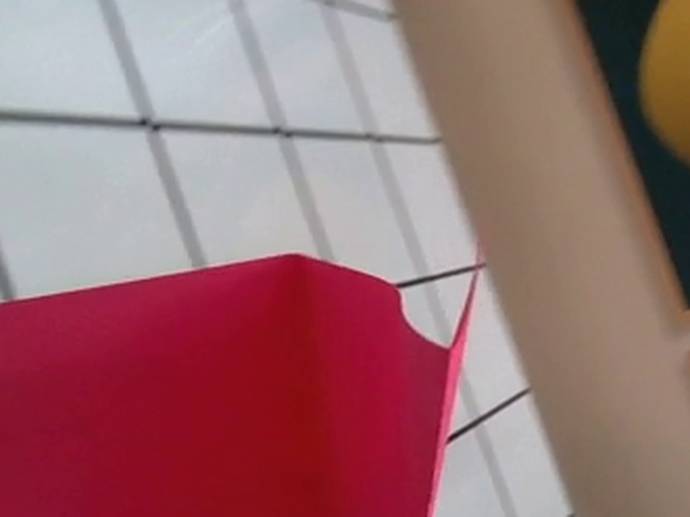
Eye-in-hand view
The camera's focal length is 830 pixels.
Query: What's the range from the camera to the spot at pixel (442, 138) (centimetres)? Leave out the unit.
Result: 71.8
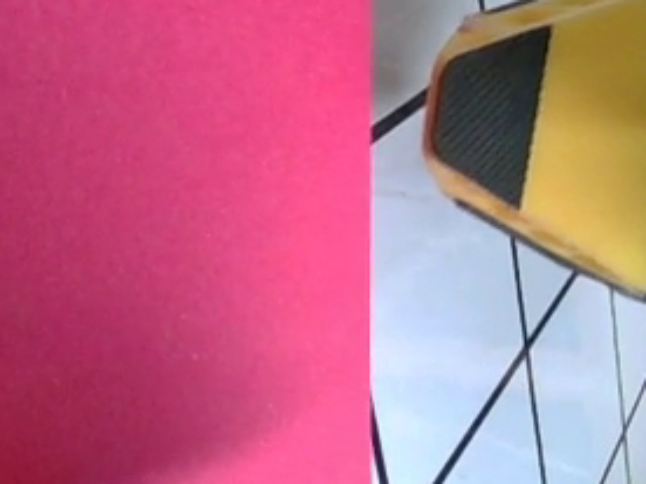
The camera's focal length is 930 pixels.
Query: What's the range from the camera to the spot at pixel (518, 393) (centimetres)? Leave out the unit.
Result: 30.7
